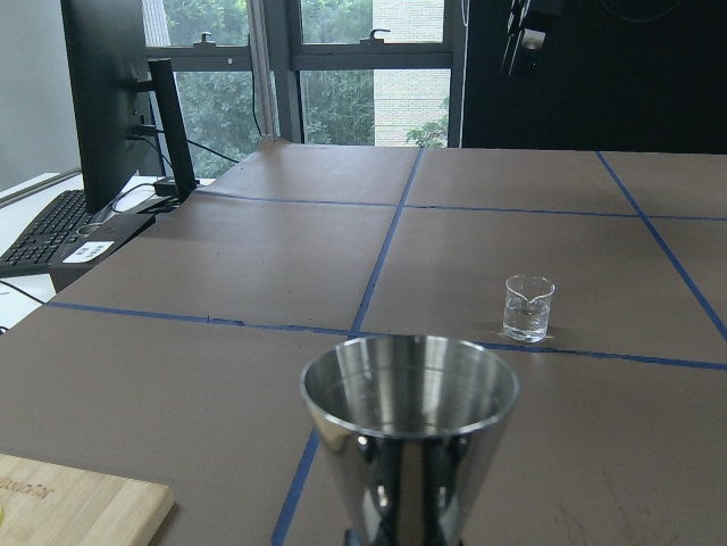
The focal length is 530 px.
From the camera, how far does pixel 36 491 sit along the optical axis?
387 millimetres

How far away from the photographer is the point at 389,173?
1.100 m

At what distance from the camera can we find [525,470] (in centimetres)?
41.5

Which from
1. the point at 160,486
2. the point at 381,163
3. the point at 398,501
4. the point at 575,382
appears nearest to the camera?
the point at 398,501

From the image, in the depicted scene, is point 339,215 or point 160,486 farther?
point 339,215

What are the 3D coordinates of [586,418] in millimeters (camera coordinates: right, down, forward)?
(196, 125, 465)

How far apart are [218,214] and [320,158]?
37.1cm

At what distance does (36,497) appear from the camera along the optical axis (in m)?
0.382

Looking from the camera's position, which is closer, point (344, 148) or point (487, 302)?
point (487, 302)

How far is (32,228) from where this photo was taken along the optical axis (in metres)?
1.107

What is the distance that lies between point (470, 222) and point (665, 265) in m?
0.286

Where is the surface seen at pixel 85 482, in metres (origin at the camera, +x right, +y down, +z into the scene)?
(-0.208, 0.155, 0.394)

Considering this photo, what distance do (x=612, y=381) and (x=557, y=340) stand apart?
7.7 centimetres

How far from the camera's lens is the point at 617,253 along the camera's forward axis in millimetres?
748

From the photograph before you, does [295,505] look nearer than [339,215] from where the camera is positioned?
Yes

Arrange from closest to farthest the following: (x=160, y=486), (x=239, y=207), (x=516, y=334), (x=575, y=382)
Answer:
(x=160, y=486) < (x=575, y=382) < (x=516, y=334) < (x=239, y=207)

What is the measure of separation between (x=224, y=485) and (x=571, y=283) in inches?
19.07

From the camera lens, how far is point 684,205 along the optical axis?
35.47 inches

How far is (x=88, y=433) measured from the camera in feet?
1.518

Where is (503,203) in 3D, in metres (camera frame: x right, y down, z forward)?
(0.246, -0.129, 0.931)

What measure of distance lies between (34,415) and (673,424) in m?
0.570

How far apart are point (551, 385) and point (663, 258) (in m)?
0.350

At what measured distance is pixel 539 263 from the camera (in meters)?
0.727
